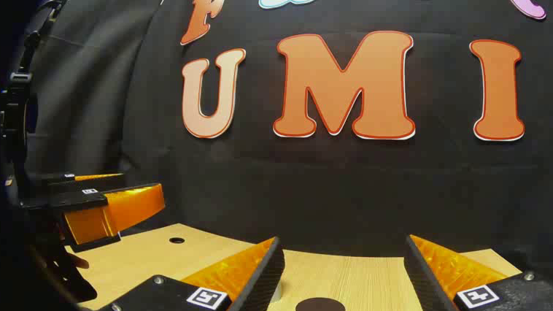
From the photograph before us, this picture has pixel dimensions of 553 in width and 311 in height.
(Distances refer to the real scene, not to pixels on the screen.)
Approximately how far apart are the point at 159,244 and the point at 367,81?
80.4 centimetres

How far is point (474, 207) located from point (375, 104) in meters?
0.403

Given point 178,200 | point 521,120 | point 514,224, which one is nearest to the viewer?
point 521,120

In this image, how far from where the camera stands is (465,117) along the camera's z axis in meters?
0.404

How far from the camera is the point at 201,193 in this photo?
0.786 m

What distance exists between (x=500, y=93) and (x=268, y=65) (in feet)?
2.056

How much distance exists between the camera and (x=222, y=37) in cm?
68.1

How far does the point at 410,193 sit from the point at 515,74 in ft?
1.510

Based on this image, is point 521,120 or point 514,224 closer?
point 521,120

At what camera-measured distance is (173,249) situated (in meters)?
0.613

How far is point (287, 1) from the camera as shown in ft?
1.884

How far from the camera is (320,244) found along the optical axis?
620mm

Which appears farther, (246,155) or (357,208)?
(246,155)

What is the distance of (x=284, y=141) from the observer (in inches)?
24.24

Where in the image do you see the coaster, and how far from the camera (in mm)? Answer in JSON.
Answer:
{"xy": [319, 310], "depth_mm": 352}

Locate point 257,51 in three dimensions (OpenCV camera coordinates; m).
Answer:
(-0.070, -0.335, 0.621)

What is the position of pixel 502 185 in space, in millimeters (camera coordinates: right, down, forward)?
(547, 101, 376)

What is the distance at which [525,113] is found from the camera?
317 millimetres
